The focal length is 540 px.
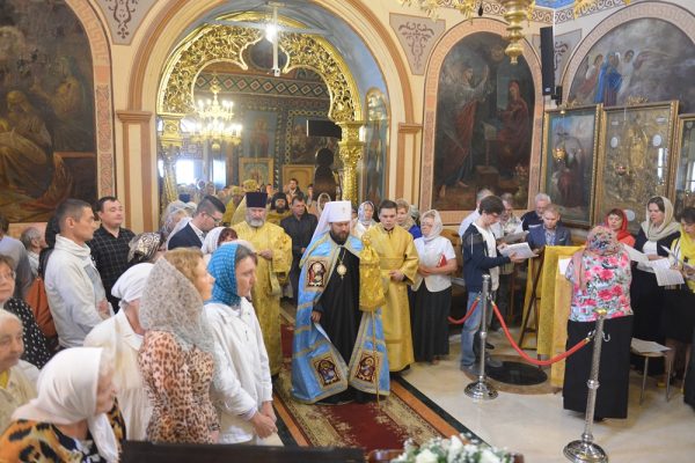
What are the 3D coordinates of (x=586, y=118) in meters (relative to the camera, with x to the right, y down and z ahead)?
(4.18, -1.97, 9.46)

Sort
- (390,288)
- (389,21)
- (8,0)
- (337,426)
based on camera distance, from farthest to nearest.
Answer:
1. (389,21)
2. (8,0)
3. (390,288)
4. (337,426)

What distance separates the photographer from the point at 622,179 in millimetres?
8898

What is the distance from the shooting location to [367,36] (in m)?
9.00

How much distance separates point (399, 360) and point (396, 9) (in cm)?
606

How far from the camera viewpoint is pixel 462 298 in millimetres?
7480

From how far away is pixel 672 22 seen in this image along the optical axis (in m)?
8.10

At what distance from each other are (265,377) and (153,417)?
808 mm

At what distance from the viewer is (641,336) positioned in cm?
611

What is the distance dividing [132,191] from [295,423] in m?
4.51

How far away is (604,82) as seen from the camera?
923 centimetres

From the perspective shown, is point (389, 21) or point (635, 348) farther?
point (389, 21)

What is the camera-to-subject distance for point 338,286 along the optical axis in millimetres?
4992

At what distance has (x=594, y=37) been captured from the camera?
30.9 feet

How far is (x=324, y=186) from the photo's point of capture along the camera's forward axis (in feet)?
55.8

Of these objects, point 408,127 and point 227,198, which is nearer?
point 408,127

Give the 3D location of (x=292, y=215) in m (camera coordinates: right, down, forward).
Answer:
(-0.82, -0.23, 8.06)

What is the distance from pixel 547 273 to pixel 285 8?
6600 mm

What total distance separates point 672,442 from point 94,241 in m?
5.02

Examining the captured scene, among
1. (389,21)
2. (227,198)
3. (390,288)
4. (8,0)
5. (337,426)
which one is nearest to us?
(337,426)

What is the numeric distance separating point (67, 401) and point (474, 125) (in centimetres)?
907

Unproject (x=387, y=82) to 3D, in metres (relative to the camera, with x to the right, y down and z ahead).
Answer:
(0.68, -2.54, 9.24)

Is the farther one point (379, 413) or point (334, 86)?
point (334, 86)
